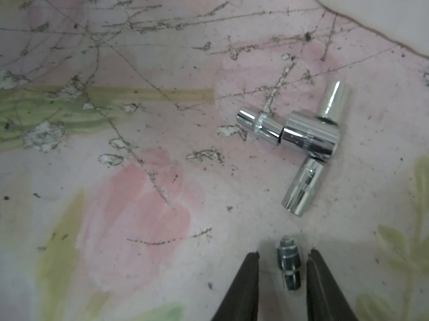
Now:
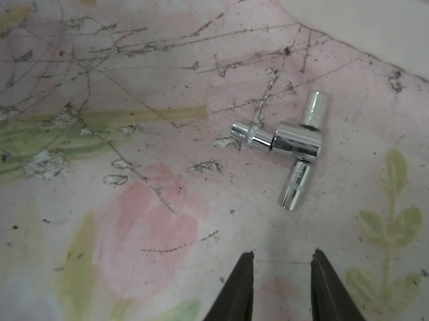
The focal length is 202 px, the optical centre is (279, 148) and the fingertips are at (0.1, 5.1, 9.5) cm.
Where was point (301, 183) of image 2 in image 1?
[311, 184]
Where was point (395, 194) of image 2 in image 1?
[424, 210]
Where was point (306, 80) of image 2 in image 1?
[326, 69]
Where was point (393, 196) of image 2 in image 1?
[421, 213]
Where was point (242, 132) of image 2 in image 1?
[248, 119]
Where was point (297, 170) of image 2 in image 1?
[307, 168]
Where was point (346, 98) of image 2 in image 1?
[372, 93]
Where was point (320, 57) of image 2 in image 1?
[344, 45]
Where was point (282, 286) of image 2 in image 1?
[278, 304]
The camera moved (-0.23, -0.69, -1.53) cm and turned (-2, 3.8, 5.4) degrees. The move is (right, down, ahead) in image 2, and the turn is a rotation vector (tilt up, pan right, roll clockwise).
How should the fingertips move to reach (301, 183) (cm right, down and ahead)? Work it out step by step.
In image 1: (311, 184)
Lens distortion: small
With the camera's turn undone = (311, 184) rotated by (2, -3.8, -5.4) degrees = (300, 174)
Disparity in y = 174 - 183 = -9 px, too small to triangulate
Depth ~ 11.5 cm
Right of the camera = (x - centre x) * depth / focal length = (301 - 279) * 11.5 / 202 = 1.3 cm
Down from the camera = (y - centre y) * depth / focal length = (183 - 148) * 11.5 / 202 = 2.0 cm
From the fingertips = (right, down, depth) - fingertips = (1.3, 2.0, 11.5) - (0.1, 5.1, 9.5) = (1.2, -3.1, 2.0) cm
If I closed now, would that point be between the fingertips? no
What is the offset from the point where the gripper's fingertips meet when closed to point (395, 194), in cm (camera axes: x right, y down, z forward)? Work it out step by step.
In image 1: (424, 210)
Lens distortion: small
With the camera's turn undone = (424, 210) rotated by (2, -3.8, -5.4) degrees = (408, 187)
Disparity in x = 408 - 395 = 13 px
Pixels from centre = 408 - 279 = 129 px
Depth = (focal length * move right - pixels from centre * move ahead) / disparity = (202 * (-0.23) - 129 * (-1.53)) / 13 = (-46.46 - (-197.37)) / 13 = 150.91 / 13 = 11.6 cm
Right of the camera ~ 6.7 cm
Down from the camera ~ 2.4 cm
From the fingertips = (right, down, depth) - fingertips = (6.7, 2.4, 11.6) - (0.1, 5.1, 9.5) = (6.6, -2.7, 2.1) cm
If I closed now, would that point be between the fingertips? no
